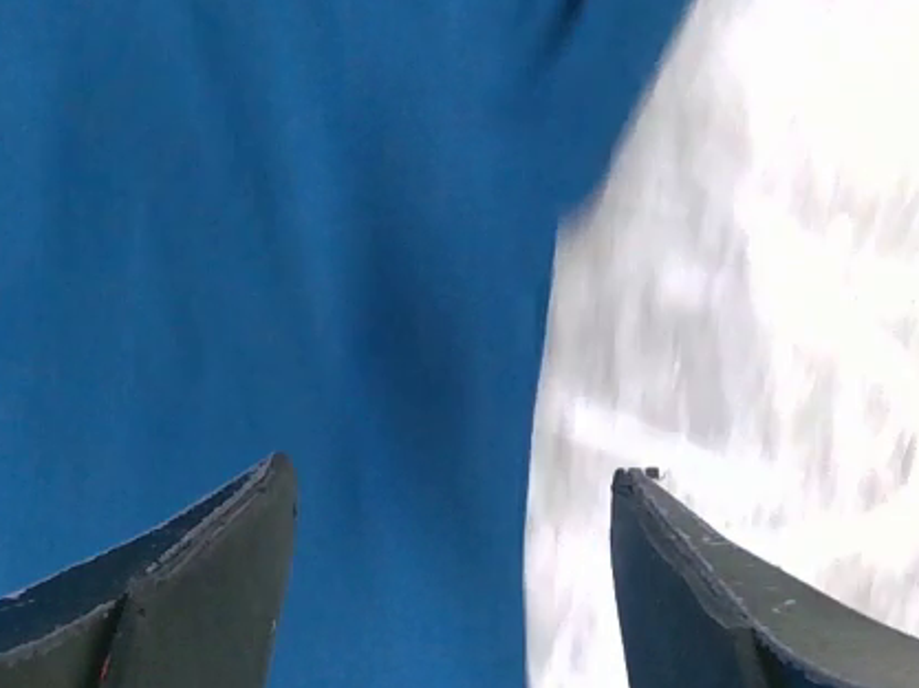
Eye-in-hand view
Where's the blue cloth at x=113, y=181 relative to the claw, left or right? Left
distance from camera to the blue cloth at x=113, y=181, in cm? 25.9 cm
